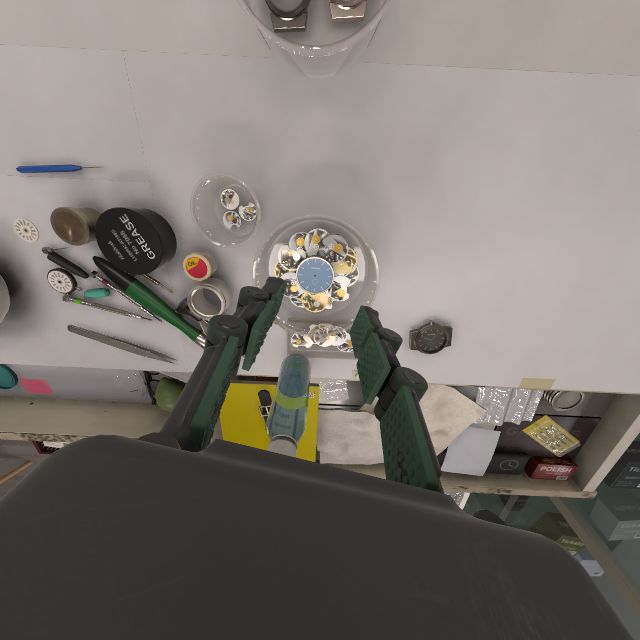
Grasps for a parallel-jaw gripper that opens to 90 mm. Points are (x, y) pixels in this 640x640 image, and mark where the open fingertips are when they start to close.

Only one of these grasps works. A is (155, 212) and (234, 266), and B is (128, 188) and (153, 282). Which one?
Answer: B

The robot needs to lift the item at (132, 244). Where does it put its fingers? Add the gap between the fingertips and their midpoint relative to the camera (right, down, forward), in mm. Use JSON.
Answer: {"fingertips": [[123, 194], [163, 278]], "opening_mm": 81, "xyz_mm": [-170, -78, 256]}

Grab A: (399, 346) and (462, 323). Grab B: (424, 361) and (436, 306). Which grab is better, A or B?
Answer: B

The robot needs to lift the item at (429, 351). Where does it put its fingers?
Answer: [[418, 365], [443, 302]]

